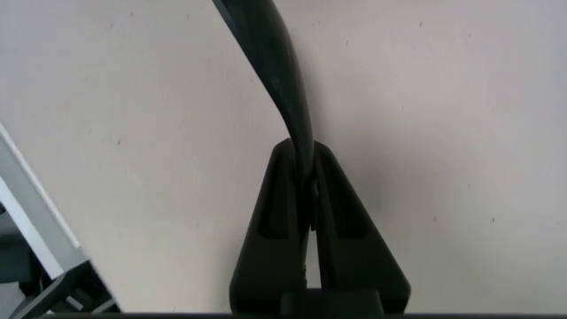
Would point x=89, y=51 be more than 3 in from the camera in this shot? yes
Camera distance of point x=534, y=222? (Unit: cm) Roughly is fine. It's 14 cm away.
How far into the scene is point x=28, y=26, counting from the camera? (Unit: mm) Approximately 152 mm.
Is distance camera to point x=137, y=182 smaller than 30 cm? yes
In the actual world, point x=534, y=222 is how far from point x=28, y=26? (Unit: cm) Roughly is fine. Estimated: 28 cm.
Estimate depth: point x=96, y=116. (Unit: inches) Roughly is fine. I'd say 6 in.
